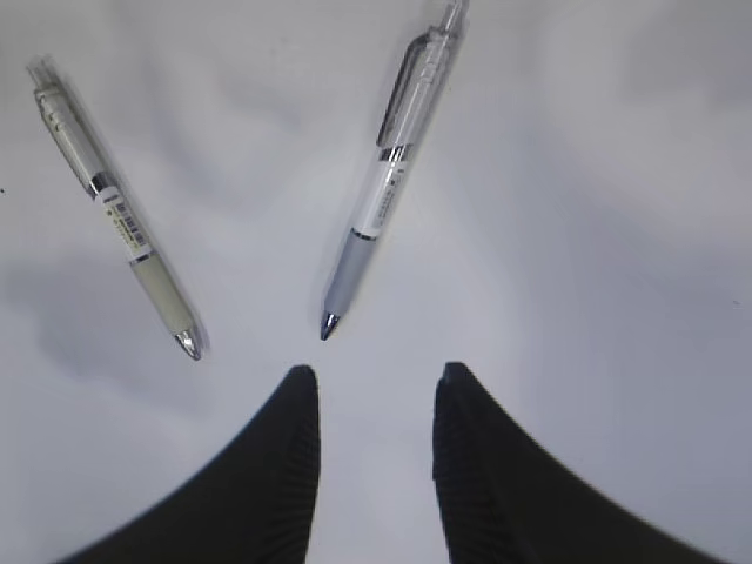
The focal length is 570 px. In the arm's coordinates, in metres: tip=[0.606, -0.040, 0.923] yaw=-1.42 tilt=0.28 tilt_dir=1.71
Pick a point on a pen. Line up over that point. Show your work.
Pen: pixel (72, 134)
Where the gripper would land: (450, 199)
Gap right in the picture ≈ -0.168 m
Gap up in the picture ≈ 0.017 m
Picture right, in the arm's axes = (cos(yaw), sin(yaw)) = (cos(-1.42), sin(-1.42)) = (0.150, -0.989)
Picture up, in the arm's axes = (-sin(yaw), cos(yaw)) = (0.989, 0.150)
Move = gap right × picture right + gap up × picture up = -0.168 × (0.150, -0.989) + 0.017 × (0.989, 0.150) = (-0.008, 0.169) m
Goal = tip + move = (0.606, -0.040) + (-0.008, 0.169) = (0.598, 0.129) m
Length of the move = √((-0.008)² + 0.169²) = 0.169 m
Lined up already (within 0.02 m)? 0.169 ≥ 0.02, so no
